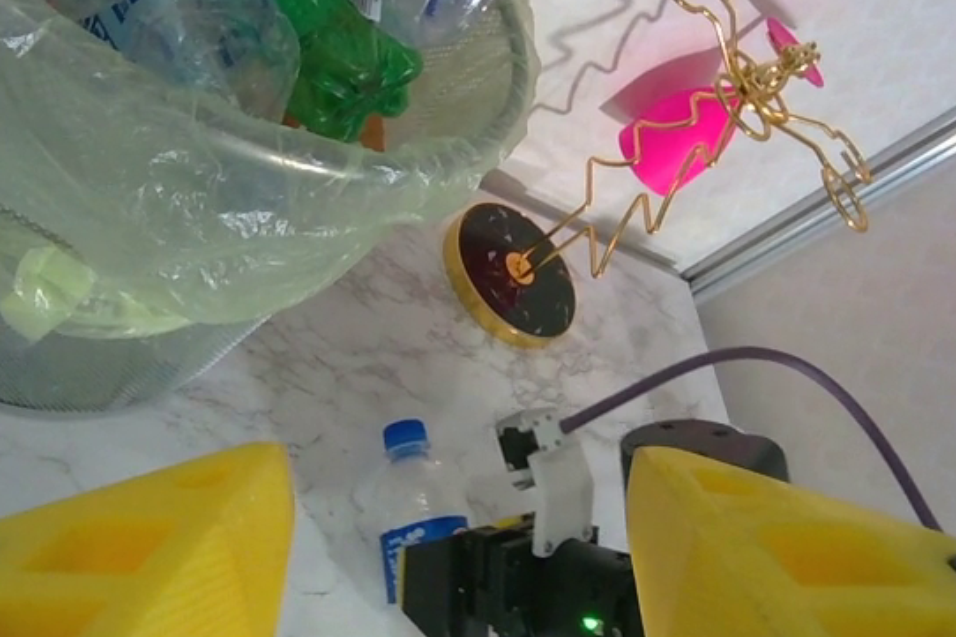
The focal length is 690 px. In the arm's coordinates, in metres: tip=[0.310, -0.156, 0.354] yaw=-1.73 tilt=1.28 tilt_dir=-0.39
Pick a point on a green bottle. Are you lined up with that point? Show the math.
Green bottle: at (357, 73)
Going straight down, the gripper lands: below the picture
Error right in the picture ≈ 0.008 m
Error up in the picture ≈ 0.192 m
Picture right, in the arm's axes = (cos(yaw), sin(yaw)) = (cos(-1.73), sin(-1.73)) = (-0.159, -0.987)
Picture up, in the arm's axes = (-sin(yaw), cos(yaw)) = (0.987, -0.159)
Move = error right × picture right + error up × picture up = 0.008 × (-0.159, -0.987) + 0.192 × (0.987, -0.159) = (0.188, -0.038) m
Target = tip + move = (0.310, -0.156) + (0.188, -0.038) = (0.498, -0.194) m
Distance to move = √(0.188² + (-0.038)²) = 0.192 m
Lined up (within 0.02 m)? 0.192 ≥ 0.02, so no
